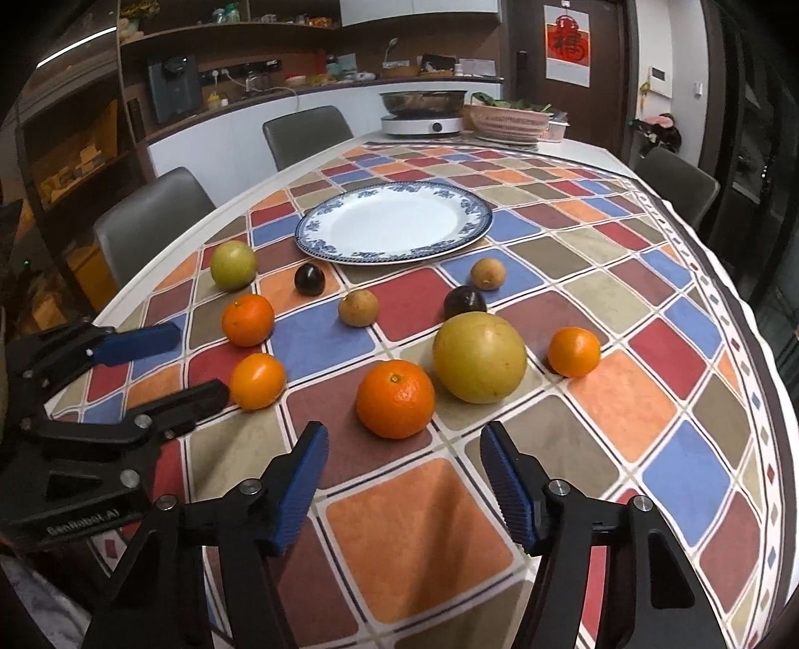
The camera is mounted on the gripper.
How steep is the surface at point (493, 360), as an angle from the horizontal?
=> 37°
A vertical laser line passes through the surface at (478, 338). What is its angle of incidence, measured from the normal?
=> 16°
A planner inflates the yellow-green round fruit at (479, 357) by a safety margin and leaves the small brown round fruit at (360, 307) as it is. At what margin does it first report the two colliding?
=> 6.1 centimeters
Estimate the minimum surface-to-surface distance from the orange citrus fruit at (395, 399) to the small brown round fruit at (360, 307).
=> 6.0 centimeters
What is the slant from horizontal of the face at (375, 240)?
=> 2°
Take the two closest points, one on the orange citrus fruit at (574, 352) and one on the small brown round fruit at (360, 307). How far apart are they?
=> 11.3 centimeters
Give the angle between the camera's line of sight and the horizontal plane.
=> 44°
